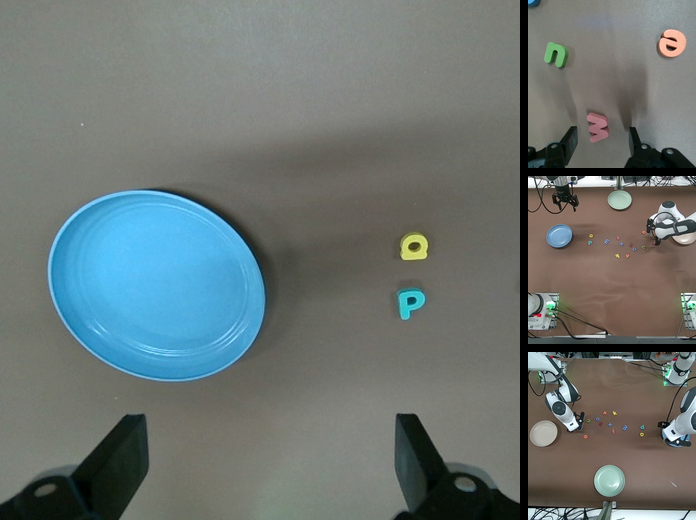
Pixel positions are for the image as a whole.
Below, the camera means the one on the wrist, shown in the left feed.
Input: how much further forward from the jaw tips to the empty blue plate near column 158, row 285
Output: 24.0 cm
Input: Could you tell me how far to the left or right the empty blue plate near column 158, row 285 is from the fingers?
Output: 12.6 cm to the left
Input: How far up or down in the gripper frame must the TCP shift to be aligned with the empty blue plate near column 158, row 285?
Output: 2.2 cm up
